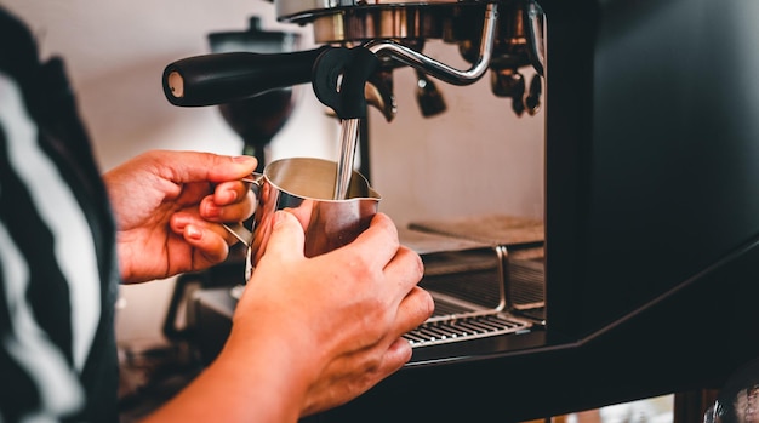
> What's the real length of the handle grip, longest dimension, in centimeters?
Around 12.0cm
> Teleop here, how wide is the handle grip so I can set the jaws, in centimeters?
Around 3.3cm
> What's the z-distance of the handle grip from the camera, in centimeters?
Around 88.0cm
